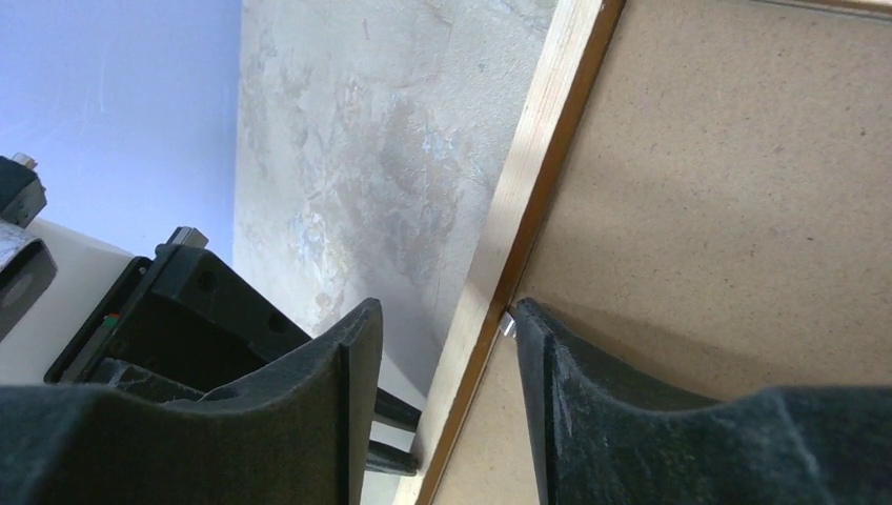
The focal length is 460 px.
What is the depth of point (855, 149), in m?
0.088
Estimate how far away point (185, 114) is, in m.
0.495
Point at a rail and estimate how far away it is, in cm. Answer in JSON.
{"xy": [531, 158], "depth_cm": 14.0}
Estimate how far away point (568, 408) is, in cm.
8.9
